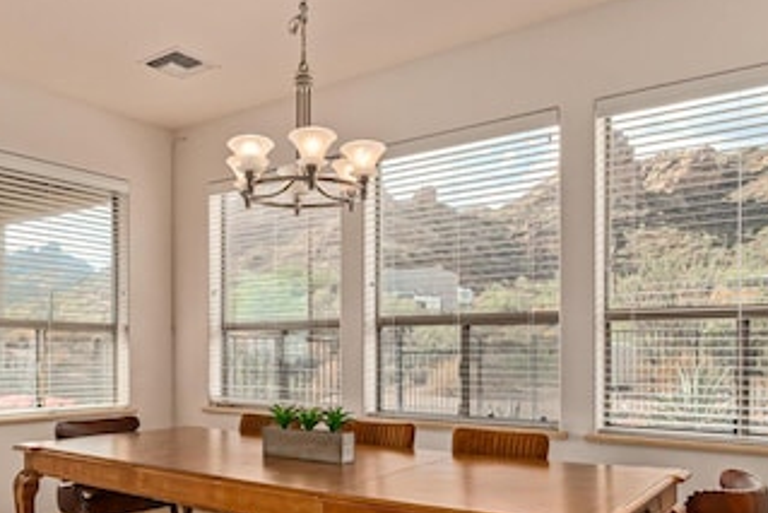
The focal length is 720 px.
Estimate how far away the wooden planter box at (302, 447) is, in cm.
282.4
